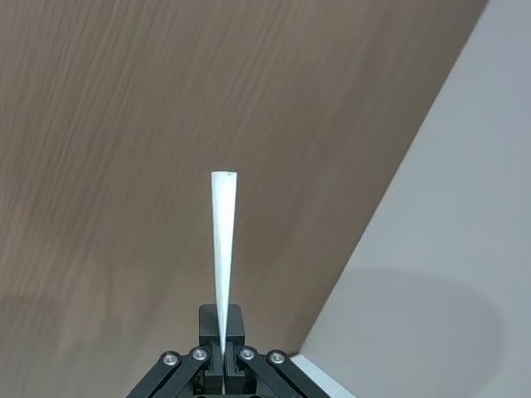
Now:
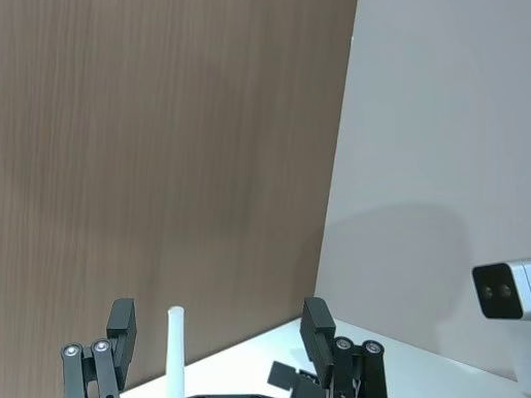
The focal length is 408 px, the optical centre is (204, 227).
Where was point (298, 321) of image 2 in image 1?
hidden
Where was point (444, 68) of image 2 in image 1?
out of view
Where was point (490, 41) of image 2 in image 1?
out of view
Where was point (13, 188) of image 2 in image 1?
[8, 142]
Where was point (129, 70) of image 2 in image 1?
[232, 21]
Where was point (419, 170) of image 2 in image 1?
[480, 253]
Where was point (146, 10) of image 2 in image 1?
out of view
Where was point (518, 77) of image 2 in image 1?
out of view
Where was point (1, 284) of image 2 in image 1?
out of view
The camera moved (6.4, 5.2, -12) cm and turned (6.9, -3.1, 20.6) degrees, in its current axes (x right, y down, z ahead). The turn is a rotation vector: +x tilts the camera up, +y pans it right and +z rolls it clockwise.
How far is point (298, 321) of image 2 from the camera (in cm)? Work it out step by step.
Same point in image 1: hidden, so can't triangulate
Depth by eye ≈ 81.5 cm
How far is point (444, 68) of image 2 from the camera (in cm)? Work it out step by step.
Same point in image 1: out of view, so can't triangulate
Depth by eye ≈ 63.0 cm
